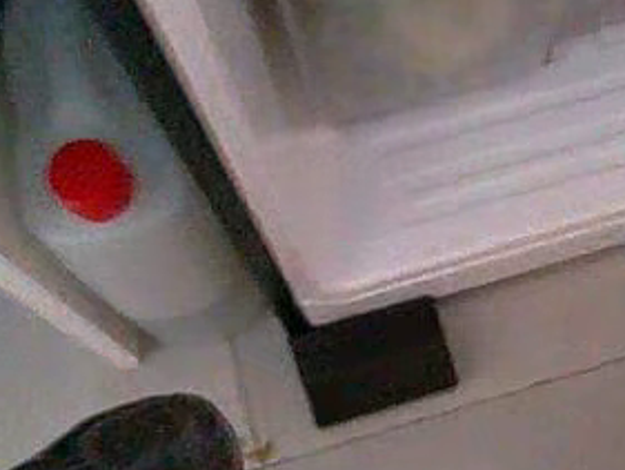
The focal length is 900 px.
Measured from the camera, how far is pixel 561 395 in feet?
2.262

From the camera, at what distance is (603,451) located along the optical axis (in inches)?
26.27

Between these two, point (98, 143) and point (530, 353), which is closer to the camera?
point (98, 143)

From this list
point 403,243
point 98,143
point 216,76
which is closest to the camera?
point 216,76

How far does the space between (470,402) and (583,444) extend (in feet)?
0.315

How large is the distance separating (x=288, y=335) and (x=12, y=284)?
206mm

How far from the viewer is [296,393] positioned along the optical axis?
72.6cm

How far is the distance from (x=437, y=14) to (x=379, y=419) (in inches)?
12.22

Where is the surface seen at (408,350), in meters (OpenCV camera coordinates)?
(0.073, 0.089, 0.684)

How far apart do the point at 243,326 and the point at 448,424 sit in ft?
0.596

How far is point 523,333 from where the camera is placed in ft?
2.337

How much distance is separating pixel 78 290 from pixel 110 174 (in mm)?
129

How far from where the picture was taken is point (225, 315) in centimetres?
69.8

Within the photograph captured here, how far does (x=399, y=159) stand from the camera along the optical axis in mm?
692

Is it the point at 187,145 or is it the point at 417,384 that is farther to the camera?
the point at 417,384

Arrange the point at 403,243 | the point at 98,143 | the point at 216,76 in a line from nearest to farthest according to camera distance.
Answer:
the point at 216,76 < the point at 98,143 < the point at 403,243

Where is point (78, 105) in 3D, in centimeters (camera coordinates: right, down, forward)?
(-12.8, -7.0, 54.3)

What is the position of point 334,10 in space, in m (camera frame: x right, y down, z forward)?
(0.016, -0.135, 0.572)

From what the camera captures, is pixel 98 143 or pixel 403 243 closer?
pixel 98 143

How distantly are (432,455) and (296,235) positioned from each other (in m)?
0.234

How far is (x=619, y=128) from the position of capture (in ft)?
2.202

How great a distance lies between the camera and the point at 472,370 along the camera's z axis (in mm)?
707

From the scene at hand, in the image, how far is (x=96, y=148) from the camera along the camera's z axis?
517mm
